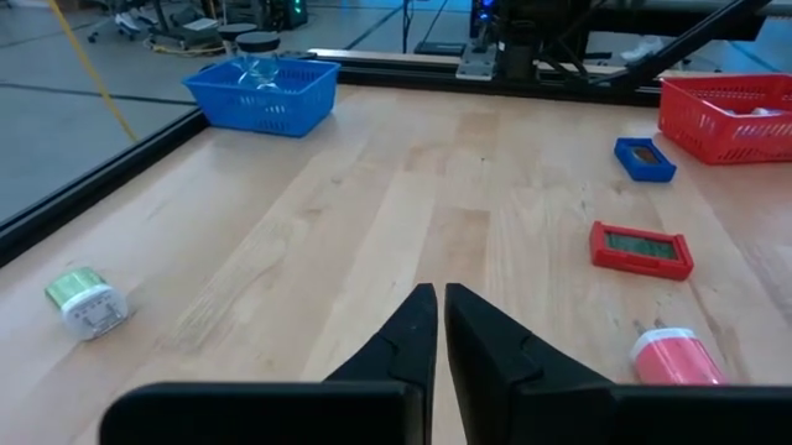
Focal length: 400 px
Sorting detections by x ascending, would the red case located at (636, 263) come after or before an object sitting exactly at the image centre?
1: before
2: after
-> 2
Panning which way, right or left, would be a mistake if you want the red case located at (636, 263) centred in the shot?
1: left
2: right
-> 1
